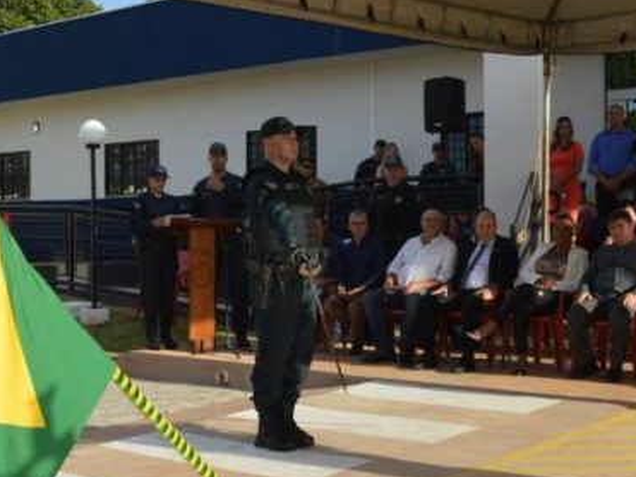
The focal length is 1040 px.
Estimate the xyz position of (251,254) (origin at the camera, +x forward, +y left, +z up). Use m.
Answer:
(6.34, 0.41, -0.10)

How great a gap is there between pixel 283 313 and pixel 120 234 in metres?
13.9

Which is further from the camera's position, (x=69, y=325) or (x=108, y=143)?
(x=108, y=143)

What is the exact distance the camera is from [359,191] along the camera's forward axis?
14698mm

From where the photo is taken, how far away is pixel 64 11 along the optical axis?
1694 inches

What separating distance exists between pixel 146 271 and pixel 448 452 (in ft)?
19.0

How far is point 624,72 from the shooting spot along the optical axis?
12950mm

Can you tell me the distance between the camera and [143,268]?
1123 cm

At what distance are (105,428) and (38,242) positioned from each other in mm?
16430

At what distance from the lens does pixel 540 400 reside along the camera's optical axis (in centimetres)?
754

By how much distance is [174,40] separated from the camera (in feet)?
68.4

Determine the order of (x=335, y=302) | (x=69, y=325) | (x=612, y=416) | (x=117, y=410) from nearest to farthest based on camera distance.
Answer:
(x=69, y=325) → (x=612, y=416) → (x=117, y=410) → (x=335, y=302)

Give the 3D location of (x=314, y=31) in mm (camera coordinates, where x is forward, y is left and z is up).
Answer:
(18053, 56, 3562)

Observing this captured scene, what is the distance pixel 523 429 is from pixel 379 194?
19.7 ft

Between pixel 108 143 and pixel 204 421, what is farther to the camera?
pixel 108 143

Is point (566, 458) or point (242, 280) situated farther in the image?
point (242, 280)

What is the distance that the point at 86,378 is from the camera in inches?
106

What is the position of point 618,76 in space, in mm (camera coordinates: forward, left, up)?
(13012, -3754, 2025)

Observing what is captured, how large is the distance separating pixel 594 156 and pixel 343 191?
15.2 ft

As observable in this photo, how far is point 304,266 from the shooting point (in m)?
6.07

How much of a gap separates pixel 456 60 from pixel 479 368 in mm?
8680

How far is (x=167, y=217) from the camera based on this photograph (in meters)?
10.8

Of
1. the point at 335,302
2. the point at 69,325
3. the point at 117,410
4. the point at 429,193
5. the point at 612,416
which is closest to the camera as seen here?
the point at 69,325
